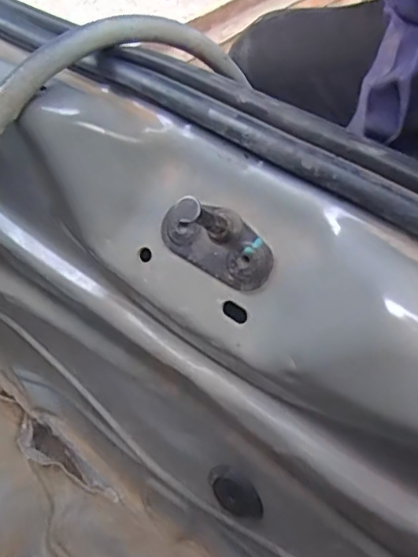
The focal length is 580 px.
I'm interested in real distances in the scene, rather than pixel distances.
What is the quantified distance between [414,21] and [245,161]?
19.5 cm

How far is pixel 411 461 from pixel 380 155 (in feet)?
0.466

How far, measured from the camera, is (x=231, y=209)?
0.314m

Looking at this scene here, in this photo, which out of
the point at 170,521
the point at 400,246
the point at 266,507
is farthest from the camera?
the point at 170,521

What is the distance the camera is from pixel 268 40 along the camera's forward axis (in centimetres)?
55.7

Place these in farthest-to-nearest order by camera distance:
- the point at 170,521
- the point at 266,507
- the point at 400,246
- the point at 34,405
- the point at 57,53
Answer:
the point at 34,405 → the point at 170,521 → the point at 266,507 → the point at 57,53 → the point at 400,246

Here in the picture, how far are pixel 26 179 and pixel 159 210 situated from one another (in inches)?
3.50

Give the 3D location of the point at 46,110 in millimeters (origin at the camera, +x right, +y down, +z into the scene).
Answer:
(-91, -94, 314)

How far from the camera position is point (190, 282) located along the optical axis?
0.323 meters

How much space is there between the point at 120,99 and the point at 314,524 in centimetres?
28.9

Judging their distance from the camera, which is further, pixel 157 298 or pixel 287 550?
pixel 287 550

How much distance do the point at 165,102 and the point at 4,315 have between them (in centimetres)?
27.7

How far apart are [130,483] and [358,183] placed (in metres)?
0.377

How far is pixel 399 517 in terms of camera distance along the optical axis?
319mm

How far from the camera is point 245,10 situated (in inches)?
51.69

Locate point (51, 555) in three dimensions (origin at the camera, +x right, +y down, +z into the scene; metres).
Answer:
(-0.147, 0.255, 0.568)

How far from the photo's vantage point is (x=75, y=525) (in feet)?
1.867

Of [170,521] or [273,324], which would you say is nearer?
[273,324]

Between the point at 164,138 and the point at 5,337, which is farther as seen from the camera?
the point at 5,337

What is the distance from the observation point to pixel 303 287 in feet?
0.939

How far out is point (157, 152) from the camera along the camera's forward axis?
0.330m

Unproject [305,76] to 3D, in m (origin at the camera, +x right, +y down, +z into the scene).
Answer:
(0.092, -0.191, 0.535)

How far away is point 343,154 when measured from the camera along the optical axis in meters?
0.275
